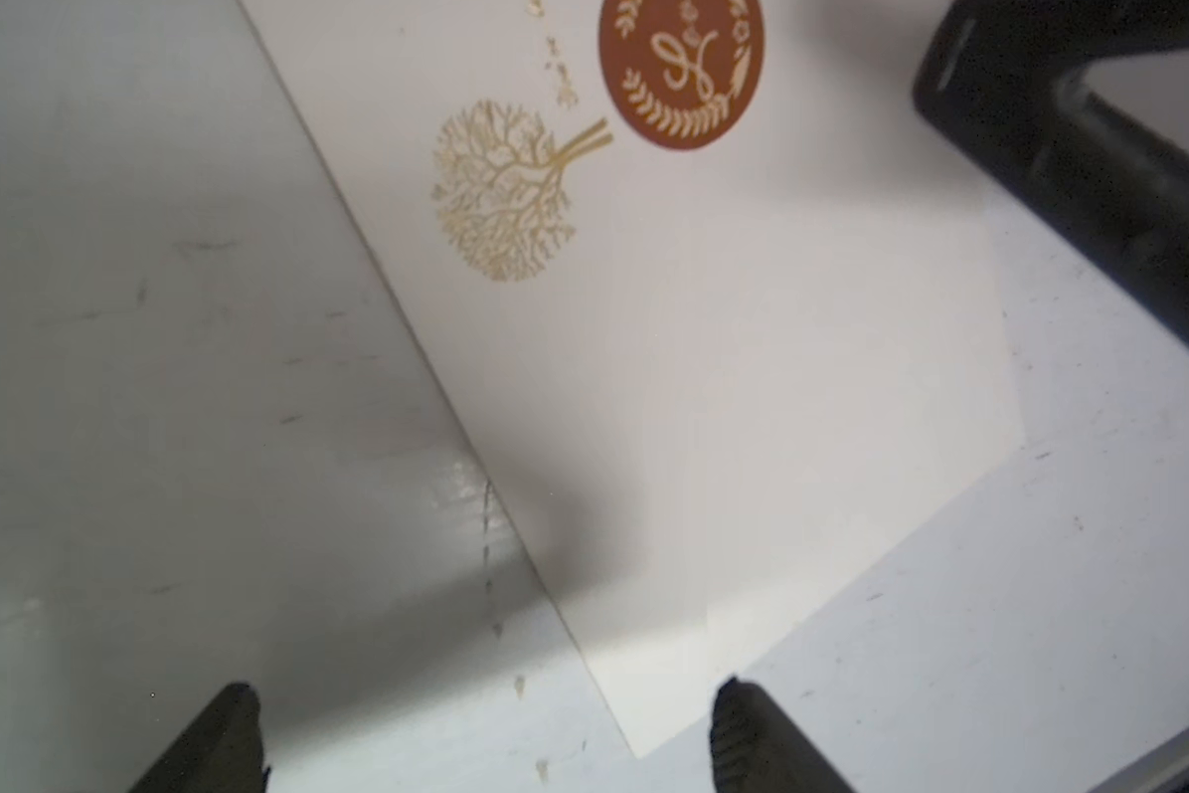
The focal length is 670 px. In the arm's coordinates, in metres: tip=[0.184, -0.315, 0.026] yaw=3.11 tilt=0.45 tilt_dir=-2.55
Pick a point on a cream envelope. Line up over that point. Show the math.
Cream envelope: pixel (647, 330)
Going straight down, the gripper lands at: (466, 640)
Error right in the image ≈ 0.032 m
Error up in the image ≈ 0.047 m
Image right, in the arm's axes = (cos(yaw), sin(yaw)) = (cos(3.11), sin(3.11)) = (-1.000, 0.032)
Image up, in the arm's axes = (-sin(yaw), cos(yaw)) = (-0.032, -1.000)
Move = error right × image right + error up × image up = 0.032 × (-1.000, 0.032) + 0.047 × (-0.032, -1.000) = (-0.034, -0.046) m
Goal = tip + move = (0.184, -0.315) + (-0.034, -0.046) = (0.150, -0.361) m
Distance to move = √((-0.034)² + (-0.046)²) = 0.057 m
Lined up before the move (within 0.02 m)? 0.057 ≥ 0.02, so no
